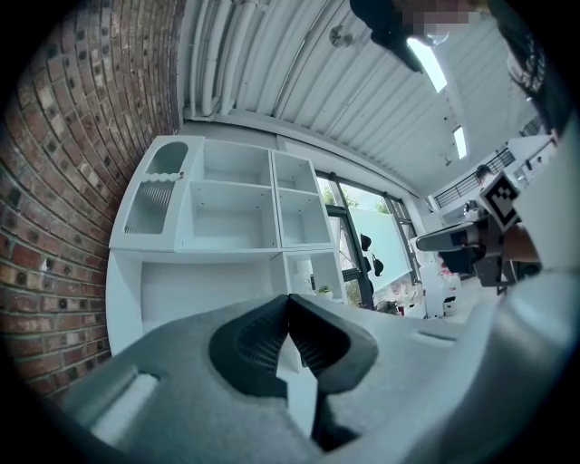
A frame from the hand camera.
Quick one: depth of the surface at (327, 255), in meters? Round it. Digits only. 0.7
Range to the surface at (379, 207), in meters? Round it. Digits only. 2.5
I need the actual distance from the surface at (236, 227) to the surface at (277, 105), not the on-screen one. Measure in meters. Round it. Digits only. 1.5
